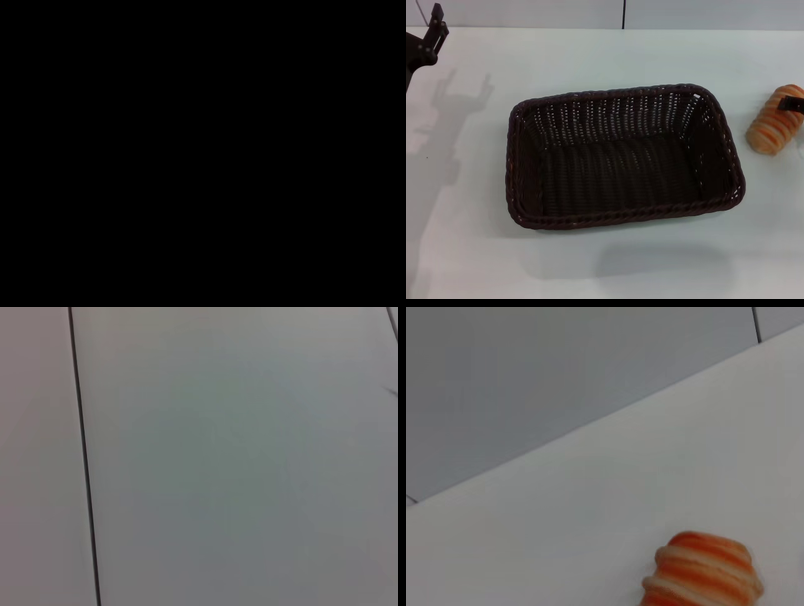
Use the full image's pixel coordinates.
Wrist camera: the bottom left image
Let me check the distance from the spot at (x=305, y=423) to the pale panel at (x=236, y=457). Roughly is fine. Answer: Approximately 0.09 m
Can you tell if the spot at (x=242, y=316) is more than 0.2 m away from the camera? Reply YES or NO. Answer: YES
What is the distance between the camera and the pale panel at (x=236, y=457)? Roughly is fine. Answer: Approximately 0.43 m
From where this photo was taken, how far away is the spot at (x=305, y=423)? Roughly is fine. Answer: Approximately 0.44 m
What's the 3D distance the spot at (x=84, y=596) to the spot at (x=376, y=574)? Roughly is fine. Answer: Approximately 0.31 m
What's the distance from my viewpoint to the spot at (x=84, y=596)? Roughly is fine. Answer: Approximately 0.38 m
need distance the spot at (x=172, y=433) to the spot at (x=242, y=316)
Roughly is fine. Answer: Approximately 0.17 m
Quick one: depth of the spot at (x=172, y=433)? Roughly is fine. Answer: Approximately 0.43 m
